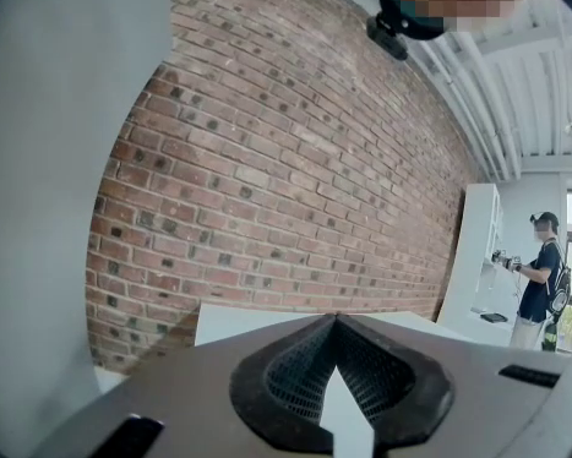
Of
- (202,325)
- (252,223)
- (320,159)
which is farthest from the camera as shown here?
(320,159)

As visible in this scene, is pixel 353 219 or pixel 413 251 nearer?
pixel 353 219

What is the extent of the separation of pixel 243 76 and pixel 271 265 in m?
0.694

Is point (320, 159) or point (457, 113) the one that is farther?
point (457, 113)

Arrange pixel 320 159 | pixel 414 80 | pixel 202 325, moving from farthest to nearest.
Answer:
1. pixel 414 80
2. pixel 320 159
3. pixel 202 325

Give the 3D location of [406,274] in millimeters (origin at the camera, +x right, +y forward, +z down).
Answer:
(733, 972, 295)

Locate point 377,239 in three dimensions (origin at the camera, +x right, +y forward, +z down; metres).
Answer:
(0.460, 0.854, 0.054)

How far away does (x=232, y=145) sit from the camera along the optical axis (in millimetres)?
594

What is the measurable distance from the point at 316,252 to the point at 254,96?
64.0 centimetres

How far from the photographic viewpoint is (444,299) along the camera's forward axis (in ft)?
4.084

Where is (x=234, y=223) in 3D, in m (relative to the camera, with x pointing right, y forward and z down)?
(-0.172, 0.629, -0.018)

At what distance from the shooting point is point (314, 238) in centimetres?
73.2

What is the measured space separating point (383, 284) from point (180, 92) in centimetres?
124.1

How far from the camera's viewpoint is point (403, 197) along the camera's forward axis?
89.6 centimetres

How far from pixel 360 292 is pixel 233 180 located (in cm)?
76.4

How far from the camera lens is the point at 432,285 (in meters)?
1.128

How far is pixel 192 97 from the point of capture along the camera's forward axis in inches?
20.85

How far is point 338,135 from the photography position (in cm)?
71.8

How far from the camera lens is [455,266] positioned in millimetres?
1116

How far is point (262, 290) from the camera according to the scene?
2.237 ft

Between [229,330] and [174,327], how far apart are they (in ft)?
0.816

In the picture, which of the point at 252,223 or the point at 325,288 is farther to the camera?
the point at 325,288

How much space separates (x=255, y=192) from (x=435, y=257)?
1346 millimetres
